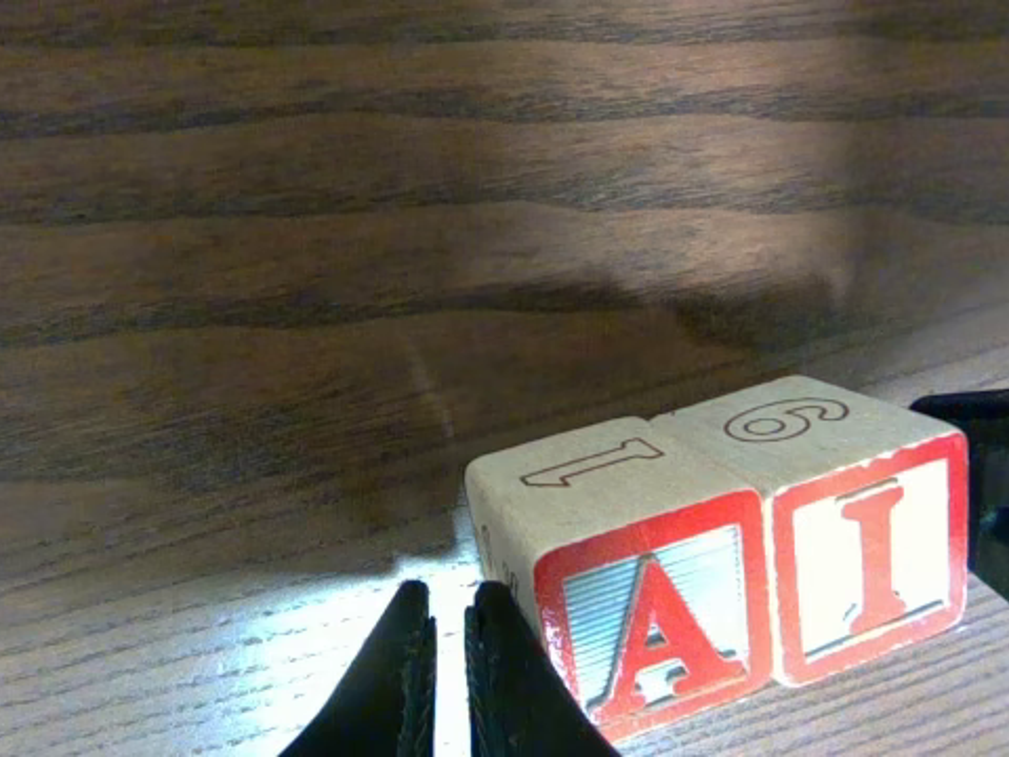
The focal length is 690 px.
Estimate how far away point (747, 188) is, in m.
0.10
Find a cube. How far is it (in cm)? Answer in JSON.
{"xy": [850, 461], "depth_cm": 8.3}
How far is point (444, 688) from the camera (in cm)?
11.1
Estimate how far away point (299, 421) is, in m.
0.10
